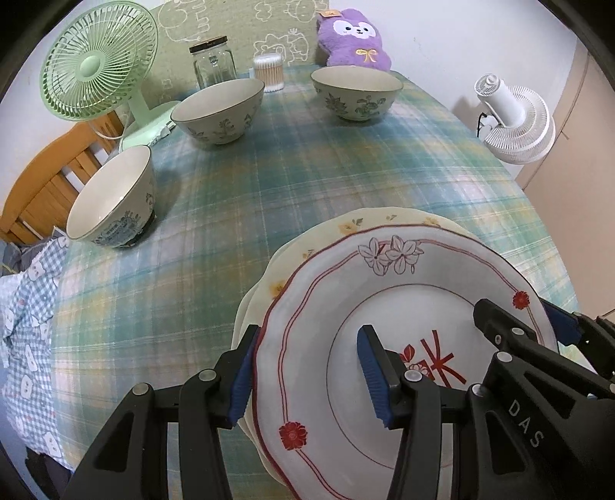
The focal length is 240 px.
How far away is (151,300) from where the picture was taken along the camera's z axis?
0.182m

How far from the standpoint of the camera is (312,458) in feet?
0.250

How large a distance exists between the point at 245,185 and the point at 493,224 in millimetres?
279

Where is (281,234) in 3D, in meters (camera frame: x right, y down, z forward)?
(-0.025, -0.030, 0.205)

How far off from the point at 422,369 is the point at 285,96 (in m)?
0.442

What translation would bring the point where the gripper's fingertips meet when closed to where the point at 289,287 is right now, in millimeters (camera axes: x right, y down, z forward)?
(-10, -25, -15)

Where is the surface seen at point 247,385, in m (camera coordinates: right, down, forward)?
(-0.025, 0.047, 0.085)

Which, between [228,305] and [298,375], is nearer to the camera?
[298,375]

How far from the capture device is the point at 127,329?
17.0cm

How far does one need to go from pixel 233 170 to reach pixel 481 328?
280mm

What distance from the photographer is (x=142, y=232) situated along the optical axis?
21.1 cm

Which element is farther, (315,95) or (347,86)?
(315,95)

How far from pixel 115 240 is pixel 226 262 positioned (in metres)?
0.119

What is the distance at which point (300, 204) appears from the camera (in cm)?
22.0

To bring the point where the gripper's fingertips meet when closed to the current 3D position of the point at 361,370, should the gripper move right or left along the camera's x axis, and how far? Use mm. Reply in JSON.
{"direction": "right", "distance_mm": 28}

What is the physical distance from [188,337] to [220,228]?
0.344 ft

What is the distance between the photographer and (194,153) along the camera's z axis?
10.84 inches

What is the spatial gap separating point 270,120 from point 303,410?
0.356m

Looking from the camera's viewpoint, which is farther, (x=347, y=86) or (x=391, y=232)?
(x=347, y=86)

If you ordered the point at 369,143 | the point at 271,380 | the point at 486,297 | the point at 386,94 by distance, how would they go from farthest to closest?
the point at 369,143
the point at 386,94
the point at 486,297
the point at 271,380

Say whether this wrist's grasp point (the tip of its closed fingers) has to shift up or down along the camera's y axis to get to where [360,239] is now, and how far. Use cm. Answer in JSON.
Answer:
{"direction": "up", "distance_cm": 5.1}

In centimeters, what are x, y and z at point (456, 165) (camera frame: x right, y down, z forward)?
(19.2, -13.5, 24.5)

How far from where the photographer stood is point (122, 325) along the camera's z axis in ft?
0.564

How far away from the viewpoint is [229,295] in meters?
0.182

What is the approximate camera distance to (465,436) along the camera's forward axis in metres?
0.049

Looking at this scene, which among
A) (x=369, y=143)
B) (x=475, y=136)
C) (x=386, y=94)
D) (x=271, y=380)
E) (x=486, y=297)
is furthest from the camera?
(x=475, y=136)

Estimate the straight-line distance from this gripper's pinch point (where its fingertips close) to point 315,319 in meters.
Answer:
0.018
